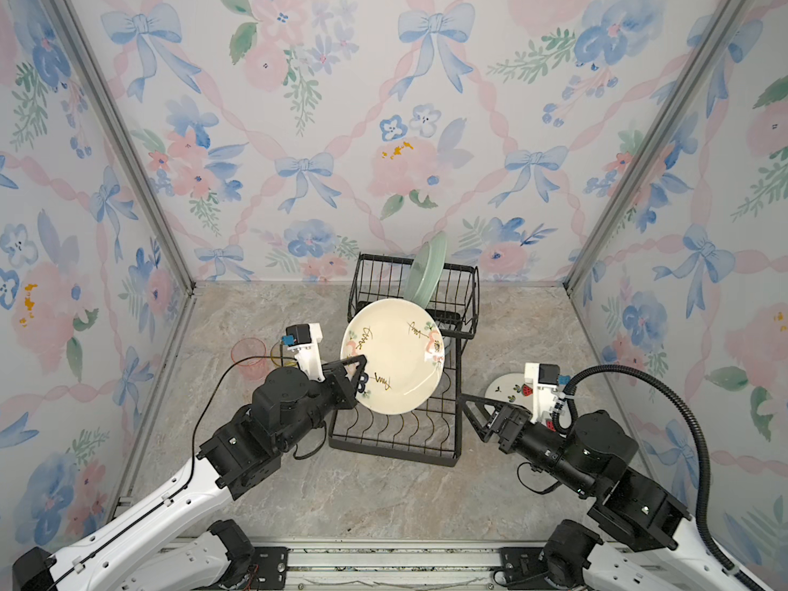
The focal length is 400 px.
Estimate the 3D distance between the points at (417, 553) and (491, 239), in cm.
82.9
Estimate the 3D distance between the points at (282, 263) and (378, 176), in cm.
39.8
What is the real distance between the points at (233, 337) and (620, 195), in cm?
106.6
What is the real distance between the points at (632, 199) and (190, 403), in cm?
120.5
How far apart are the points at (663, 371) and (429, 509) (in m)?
0.610
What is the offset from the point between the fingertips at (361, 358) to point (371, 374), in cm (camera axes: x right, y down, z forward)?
1.8, 2.9, 0.2
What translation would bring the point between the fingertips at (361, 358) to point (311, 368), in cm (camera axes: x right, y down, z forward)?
-7.7, 0.9, -8.0
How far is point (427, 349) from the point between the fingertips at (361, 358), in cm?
12.5
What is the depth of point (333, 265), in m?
1.215
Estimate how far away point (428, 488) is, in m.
0.852
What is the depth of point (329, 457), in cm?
89.1
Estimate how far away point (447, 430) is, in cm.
91.1
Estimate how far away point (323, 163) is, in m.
0.977
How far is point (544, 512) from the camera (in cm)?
82.2
